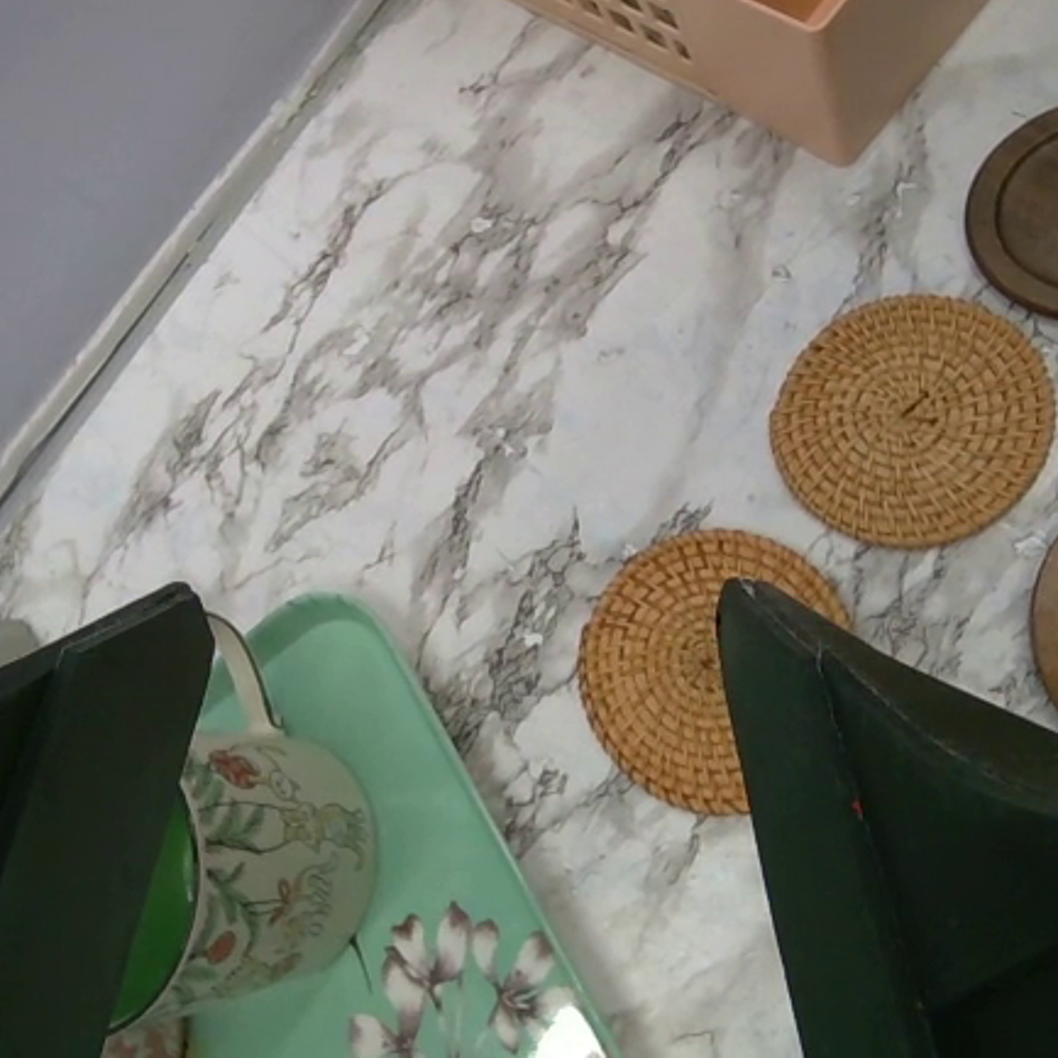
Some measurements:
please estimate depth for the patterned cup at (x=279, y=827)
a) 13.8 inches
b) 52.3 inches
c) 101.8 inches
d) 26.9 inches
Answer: a
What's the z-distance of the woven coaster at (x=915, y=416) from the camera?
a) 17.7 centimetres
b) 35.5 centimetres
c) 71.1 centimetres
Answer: b
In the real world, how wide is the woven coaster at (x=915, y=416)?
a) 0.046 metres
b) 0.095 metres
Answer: b
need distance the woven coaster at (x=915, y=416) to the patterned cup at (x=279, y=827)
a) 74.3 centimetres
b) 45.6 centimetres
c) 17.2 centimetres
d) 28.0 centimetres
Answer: d
